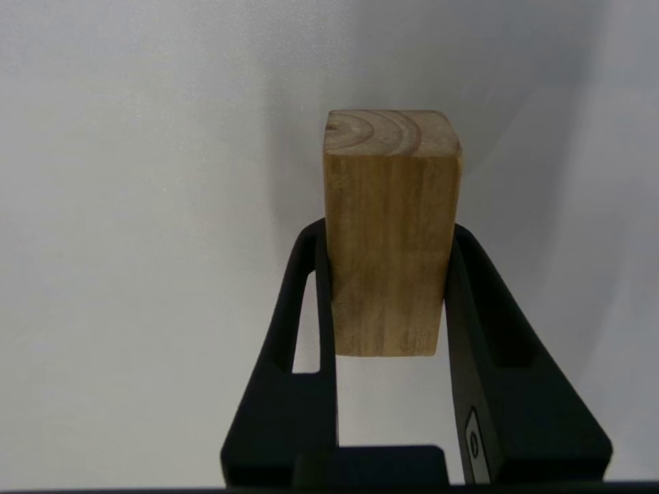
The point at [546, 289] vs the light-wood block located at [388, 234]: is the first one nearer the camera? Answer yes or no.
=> no
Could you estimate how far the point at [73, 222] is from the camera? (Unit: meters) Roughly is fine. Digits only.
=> 0.15
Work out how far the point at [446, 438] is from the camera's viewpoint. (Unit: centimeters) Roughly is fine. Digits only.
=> 19
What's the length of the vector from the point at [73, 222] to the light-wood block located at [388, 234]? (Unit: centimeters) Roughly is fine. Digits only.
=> 11
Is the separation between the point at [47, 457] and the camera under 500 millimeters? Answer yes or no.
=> yes
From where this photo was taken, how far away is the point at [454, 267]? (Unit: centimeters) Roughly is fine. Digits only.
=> 10
